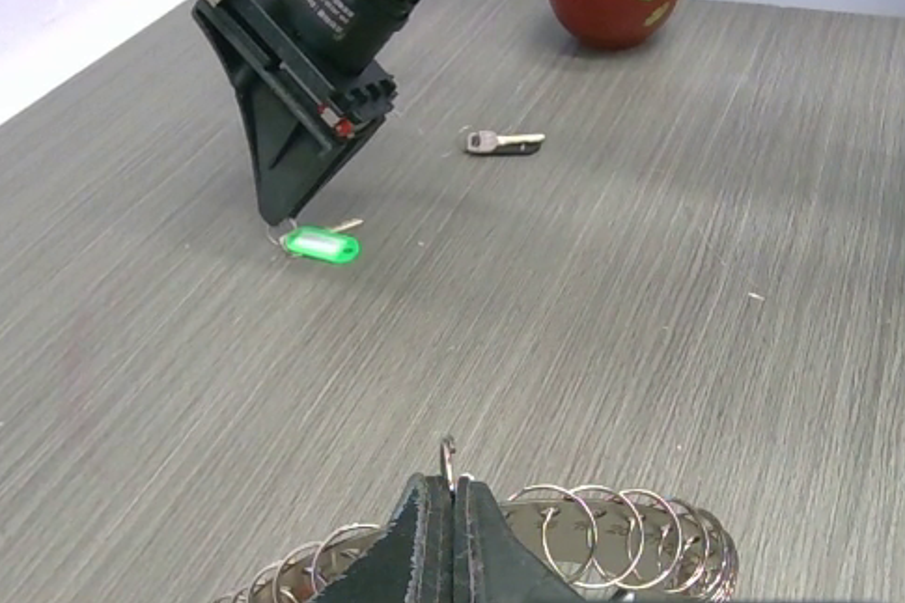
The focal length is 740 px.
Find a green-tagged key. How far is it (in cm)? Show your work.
Pixel: (320, 243)
Opposite edges: (287, 237), (360, 253)
Apparent size = sqrt((360 - 287)^2 + (253 - 237)^2) = 75 px
Actual size ≈ 4.8 cm
Distance from the camera = focal length * actual size / apparent size = 740 * 4.8 / 75 = 47.4 cm
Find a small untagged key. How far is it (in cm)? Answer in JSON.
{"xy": [480, 140], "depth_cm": 50.0}
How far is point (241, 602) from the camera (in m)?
0.303
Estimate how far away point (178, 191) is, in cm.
50.6
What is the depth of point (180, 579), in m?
0.314
